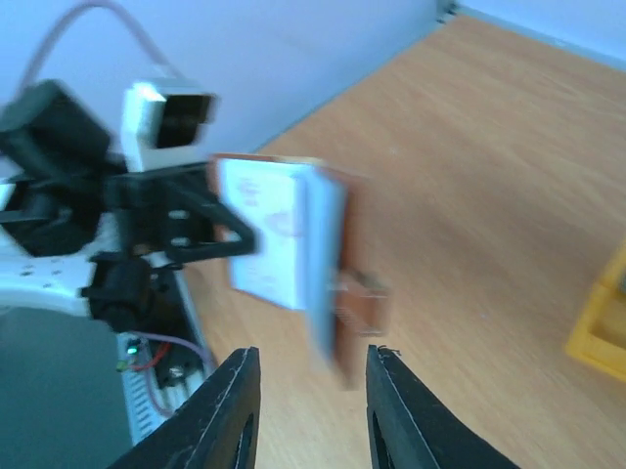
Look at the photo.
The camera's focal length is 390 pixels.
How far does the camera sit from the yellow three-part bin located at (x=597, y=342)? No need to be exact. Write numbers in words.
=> thirty-three centimetres
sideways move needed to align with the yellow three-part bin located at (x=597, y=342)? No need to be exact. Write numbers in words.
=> twenty-five centimetres to the right
